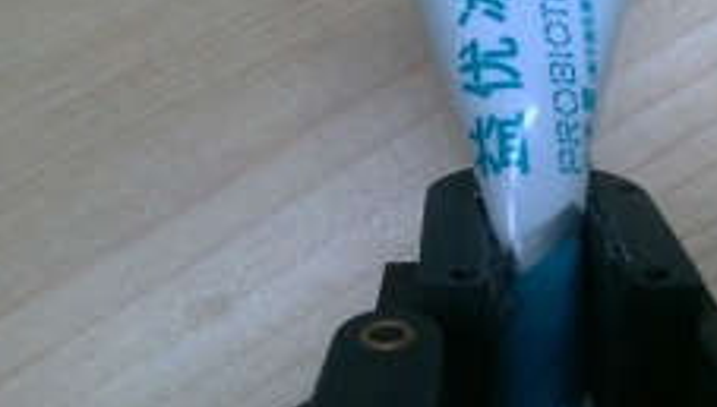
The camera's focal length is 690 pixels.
### Is the point at (345,55) less than 0.057 m out from the lens?
[A] No [B] Yes
A

### What distance is the point at (108,58) from the camera at?
[A] 0.074 m [B] 0.604 m [C] 0.301 m [D] 0.150 m
D

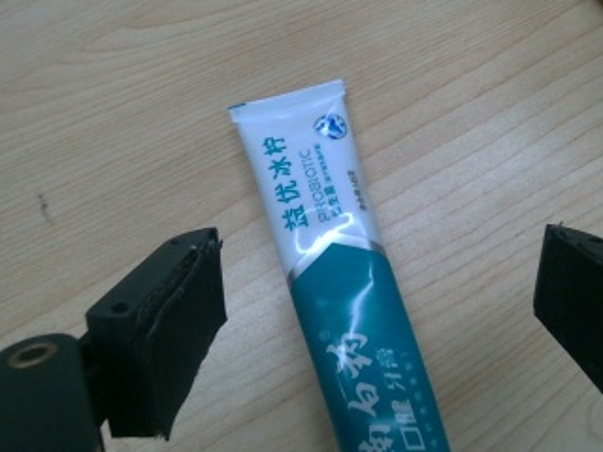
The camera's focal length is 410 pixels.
### Is the point at (219,80) less than 0.3 m out from the lens?
[A] Yes [B] No
A

### What distance is the point at (48,166) from the camera at?
[A] 0.056 m [B] 0.101 m [C] 0.185 m
C

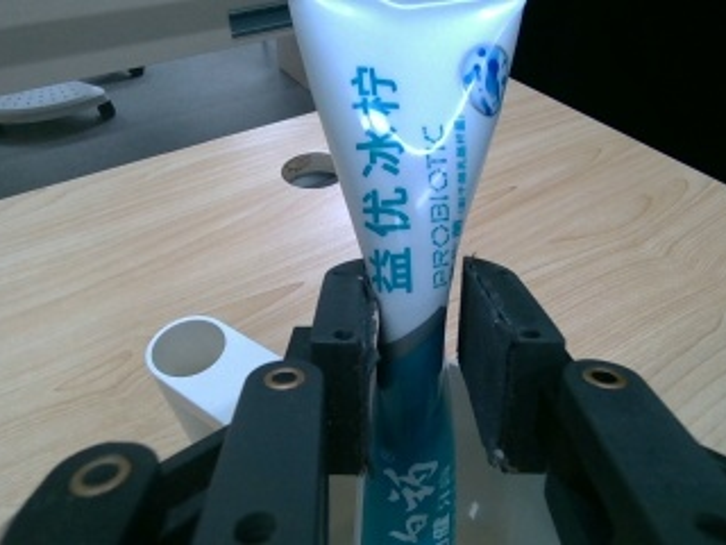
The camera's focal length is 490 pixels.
### Is the point at (252,105) less than 4.3 m out from the lens?
[A] Yes [B] No
A

### What distance is the point at (429,32) from the camera at?
[A] 0.502 m [B] 0.265 m [C] 0.073 m [D] 0.139 m
C

